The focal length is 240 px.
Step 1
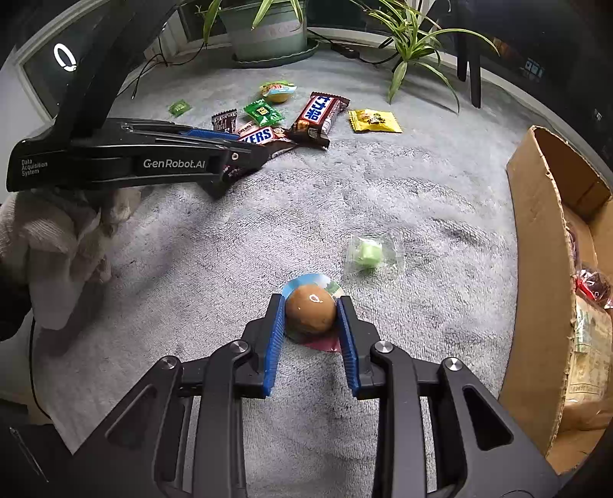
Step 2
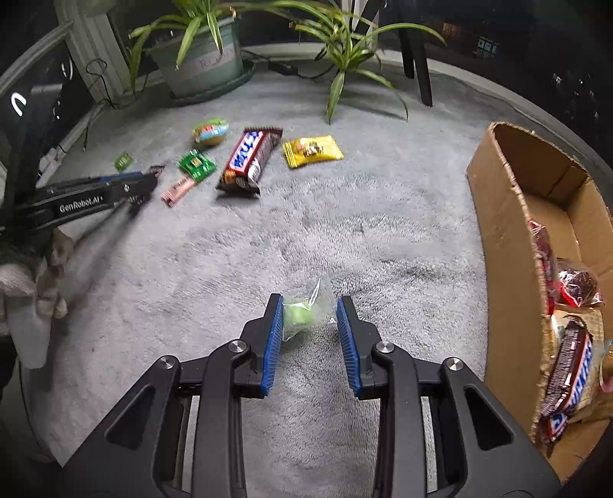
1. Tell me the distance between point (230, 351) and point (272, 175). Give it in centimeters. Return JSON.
{"answer_cm": 15.2}
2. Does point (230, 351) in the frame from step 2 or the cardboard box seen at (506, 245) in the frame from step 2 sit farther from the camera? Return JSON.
{"answer": "cardboard box seen at (506, 245) in the frame from step 2"}
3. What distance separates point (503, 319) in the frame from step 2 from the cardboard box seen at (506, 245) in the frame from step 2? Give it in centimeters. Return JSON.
{"answer_cm": 4.4}
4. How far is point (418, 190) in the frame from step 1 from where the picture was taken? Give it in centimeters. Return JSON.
{"answer_cm": 16.2}
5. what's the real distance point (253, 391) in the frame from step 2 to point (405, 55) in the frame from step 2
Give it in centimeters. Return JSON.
{"answer_cm": 39.7}
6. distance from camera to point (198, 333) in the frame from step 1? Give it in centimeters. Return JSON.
{"answer_cm": 13.0}
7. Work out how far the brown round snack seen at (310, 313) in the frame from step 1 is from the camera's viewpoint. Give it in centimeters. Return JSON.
{"answer_cm": 11.5}
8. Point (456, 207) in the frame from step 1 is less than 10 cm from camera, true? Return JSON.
{"answer": false}
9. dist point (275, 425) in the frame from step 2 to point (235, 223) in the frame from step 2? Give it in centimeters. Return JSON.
{"answer_cm": 14.2}
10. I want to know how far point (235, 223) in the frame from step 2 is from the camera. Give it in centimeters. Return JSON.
{"answer_cm": 17.2}
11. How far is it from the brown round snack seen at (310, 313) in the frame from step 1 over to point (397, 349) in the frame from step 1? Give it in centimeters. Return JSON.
{"answer_cm": 5.1}
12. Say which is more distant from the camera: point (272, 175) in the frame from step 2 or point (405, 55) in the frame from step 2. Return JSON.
{"answer": "point (405, 55) in the frame from step 2"}
